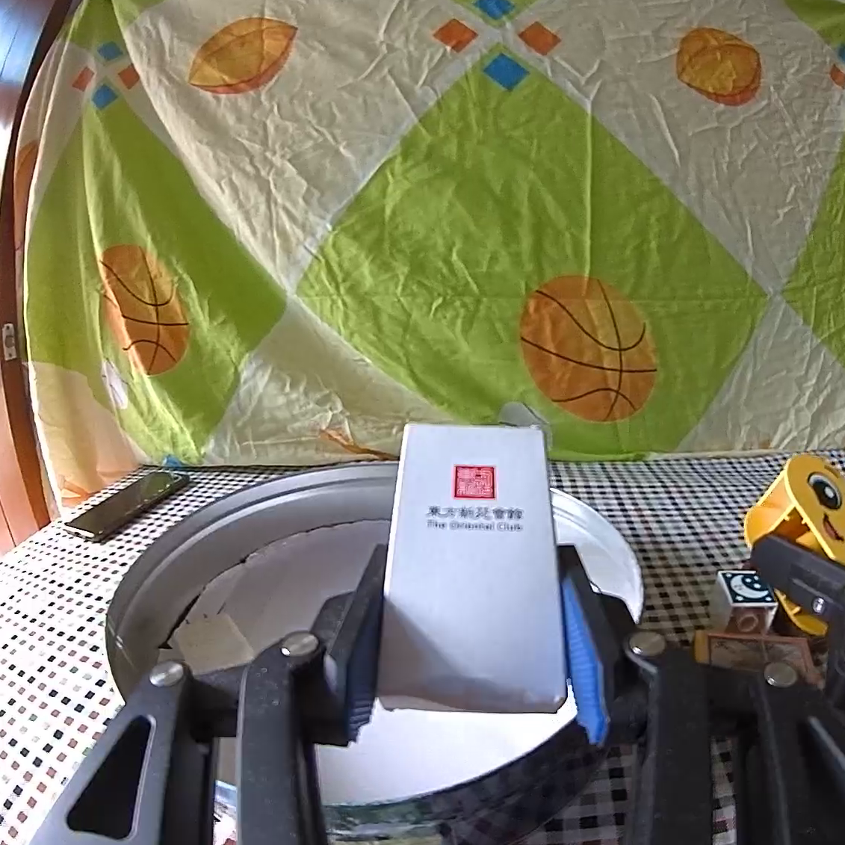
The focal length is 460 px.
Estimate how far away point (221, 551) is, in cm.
26.8
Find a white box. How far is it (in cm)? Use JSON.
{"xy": [472, 598], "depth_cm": 9.7}
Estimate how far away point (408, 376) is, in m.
0.477
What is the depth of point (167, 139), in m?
0.362
